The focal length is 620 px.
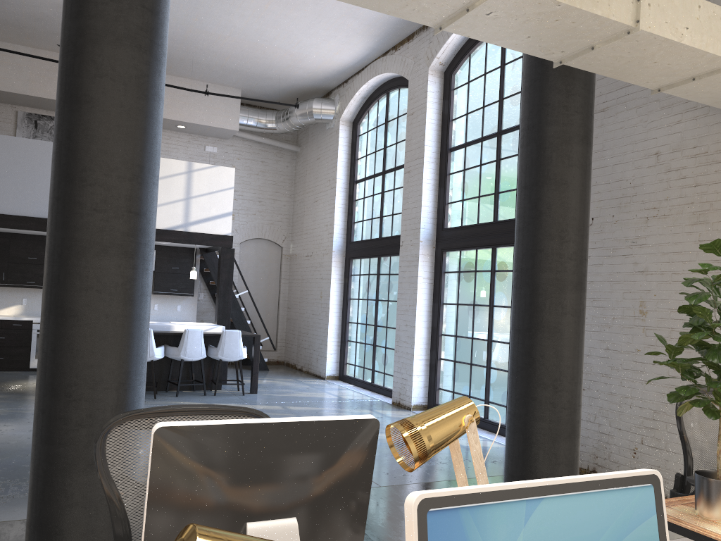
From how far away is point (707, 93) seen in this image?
4.26 m

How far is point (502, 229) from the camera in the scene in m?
7.42

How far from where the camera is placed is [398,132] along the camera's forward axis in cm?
1002

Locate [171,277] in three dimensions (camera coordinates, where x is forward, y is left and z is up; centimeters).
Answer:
(1160, 351, 6)

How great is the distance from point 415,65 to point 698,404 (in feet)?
25.2

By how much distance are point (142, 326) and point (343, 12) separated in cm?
673

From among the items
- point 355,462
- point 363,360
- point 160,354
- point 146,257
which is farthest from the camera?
point 363,360

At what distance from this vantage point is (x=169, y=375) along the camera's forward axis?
8952 mm

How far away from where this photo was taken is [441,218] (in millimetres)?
8620

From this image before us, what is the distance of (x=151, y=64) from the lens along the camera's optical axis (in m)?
3.22

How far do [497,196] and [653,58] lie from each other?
12.8 ft

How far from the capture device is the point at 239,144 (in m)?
12.9

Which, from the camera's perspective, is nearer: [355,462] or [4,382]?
[355,462]

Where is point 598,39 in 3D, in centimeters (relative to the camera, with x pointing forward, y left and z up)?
(351, -134, 136)

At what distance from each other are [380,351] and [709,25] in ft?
23.7

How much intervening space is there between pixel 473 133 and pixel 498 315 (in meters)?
2.45

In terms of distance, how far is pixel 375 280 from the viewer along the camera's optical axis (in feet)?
34.2

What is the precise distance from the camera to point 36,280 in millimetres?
10629

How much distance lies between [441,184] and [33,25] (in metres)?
6.75

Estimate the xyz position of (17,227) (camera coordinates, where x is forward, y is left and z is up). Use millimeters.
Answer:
(8744, 4797, 732)

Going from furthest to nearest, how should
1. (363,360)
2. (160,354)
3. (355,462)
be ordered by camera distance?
(363,360), (160,354), (355,462)

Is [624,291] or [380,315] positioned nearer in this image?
[624,291]

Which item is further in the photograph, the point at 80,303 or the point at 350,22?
the point at 350,22
